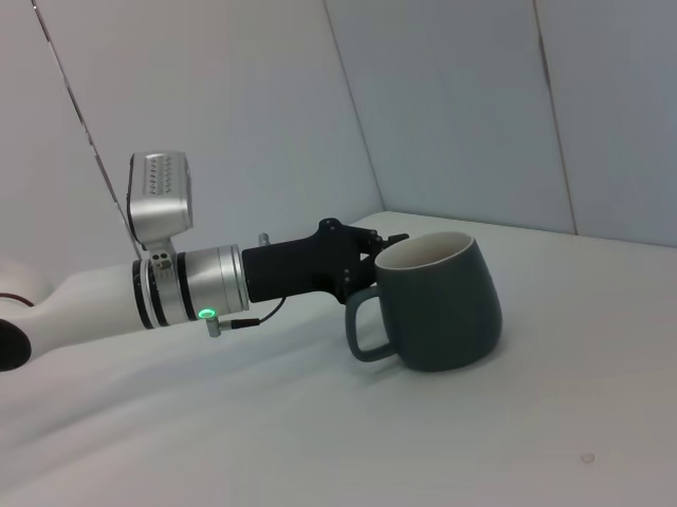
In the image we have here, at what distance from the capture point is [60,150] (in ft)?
2.696

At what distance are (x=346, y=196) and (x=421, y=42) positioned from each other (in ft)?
0.982

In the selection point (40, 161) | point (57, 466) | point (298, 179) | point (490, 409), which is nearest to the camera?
point (490, 409)

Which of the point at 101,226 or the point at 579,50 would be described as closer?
the point at 579,50

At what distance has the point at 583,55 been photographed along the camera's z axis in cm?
59.2

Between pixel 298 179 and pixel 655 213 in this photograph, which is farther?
pixel 298 179

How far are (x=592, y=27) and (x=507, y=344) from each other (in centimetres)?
29.3

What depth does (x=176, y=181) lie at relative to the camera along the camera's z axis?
0.512 metres

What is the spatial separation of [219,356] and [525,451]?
0.354m

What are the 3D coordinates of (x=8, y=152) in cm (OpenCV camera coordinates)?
(-41.4, -12.6, 79.6)

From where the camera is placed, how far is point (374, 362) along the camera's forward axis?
0.543 m

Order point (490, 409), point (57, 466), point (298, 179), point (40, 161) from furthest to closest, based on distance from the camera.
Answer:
1. point (298, 179)
2. point (40, 161)
3. point (57, 466)
4. point (490, 409)

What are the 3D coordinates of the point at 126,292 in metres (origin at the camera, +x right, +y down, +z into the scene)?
(-0.176, 0.030, 0.518)

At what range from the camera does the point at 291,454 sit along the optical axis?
1.470 feet

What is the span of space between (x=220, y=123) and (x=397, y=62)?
25.9 cm

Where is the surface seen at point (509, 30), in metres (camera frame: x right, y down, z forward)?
(0.166, -0.229, 0.655)

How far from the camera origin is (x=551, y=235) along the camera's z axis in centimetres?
71.8

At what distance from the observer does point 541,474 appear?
0.363 m

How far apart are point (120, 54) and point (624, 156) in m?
0.618

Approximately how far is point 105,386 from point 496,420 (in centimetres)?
42.1

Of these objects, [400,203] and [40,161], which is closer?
[40,161]

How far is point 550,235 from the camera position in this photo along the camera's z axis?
719 mm

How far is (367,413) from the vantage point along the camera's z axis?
1.542 feet
